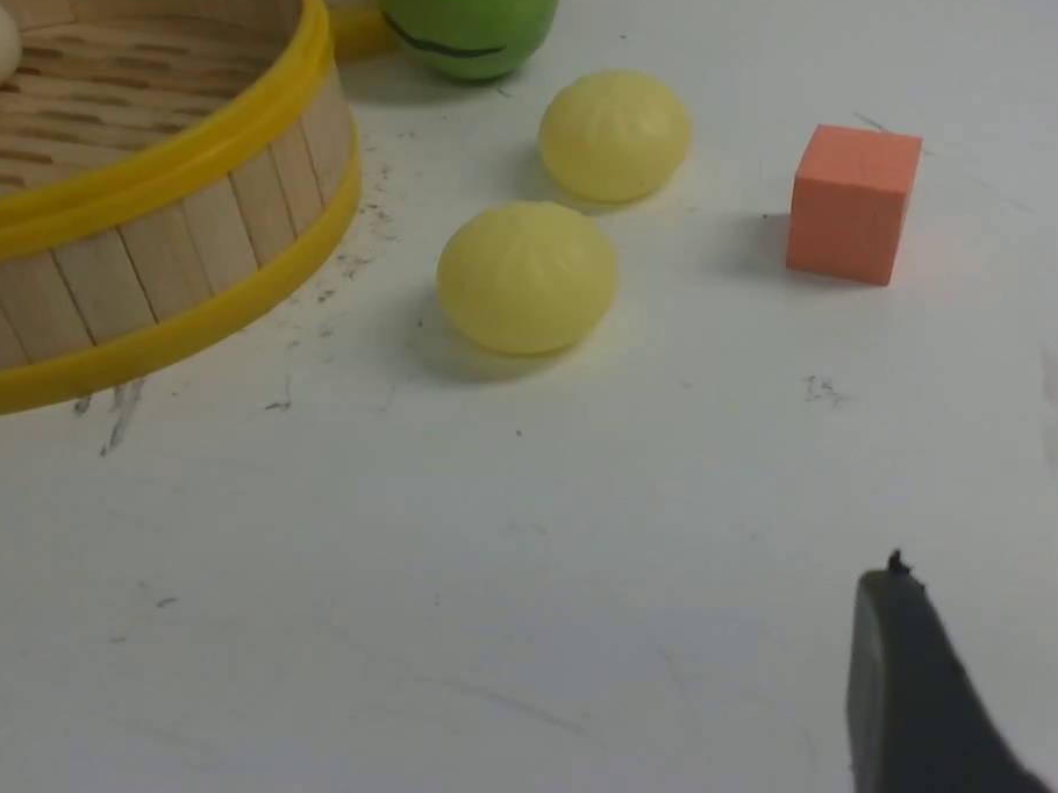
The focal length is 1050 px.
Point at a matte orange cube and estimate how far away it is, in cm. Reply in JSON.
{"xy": [858, 166], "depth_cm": 32.8}
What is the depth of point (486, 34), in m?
0.419
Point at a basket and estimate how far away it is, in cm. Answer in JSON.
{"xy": [124, 209], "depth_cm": 29.2}
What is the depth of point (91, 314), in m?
0.306
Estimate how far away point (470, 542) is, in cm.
27.2
